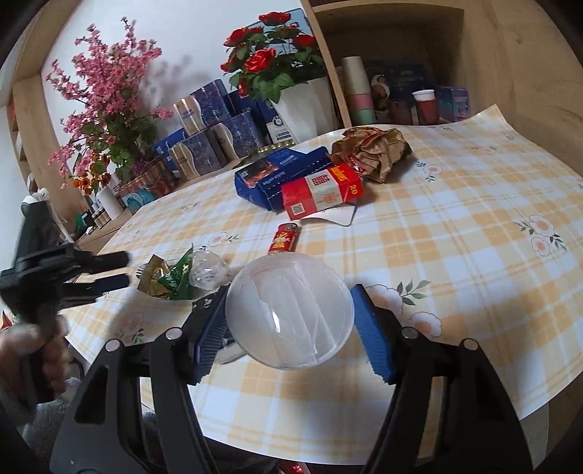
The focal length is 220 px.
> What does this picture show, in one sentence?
It shows a black gripper in front of a cloth-covered table scattered with boxes and wrappers, with flowers and shelving behind.
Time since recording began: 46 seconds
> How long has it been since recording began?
46 seconds
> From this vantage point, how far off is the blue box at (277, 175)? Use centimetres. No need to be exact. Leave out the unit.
29
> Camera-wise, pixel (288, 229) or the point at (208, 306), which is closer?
point at (208, 306)
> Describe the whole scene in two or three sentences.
A table covered with a pale checked, floral-patterned cloth holds blue and red boxes, crumpled wrappers and other small items. Behind them are pink flowers, a white pot of red flowers and a wooden shelf unit. Black gripper parts and a round, pale, translucent object fill the foreground, and a blurry dark device with a hand beside it is at the left.
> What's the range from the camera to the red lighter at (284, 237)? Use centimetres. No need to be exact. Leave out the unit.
24
